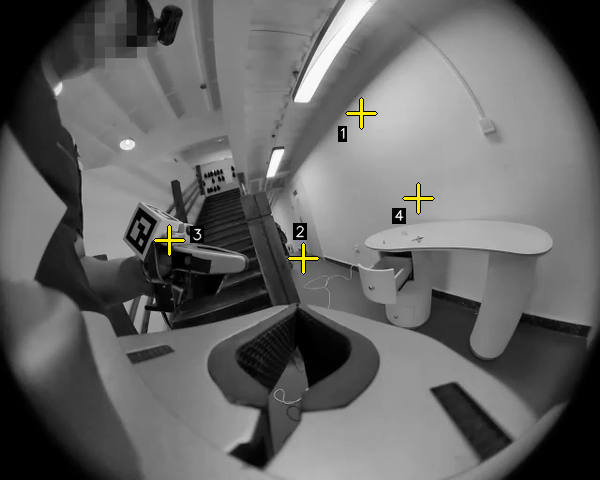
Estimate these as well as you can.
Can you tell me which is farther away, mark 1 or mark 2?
mark 2
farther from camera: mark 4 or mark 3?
mark 4
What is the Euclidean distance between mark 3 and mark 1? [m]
1.839 m
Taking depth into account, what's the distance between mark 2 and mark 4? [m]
3.272 m
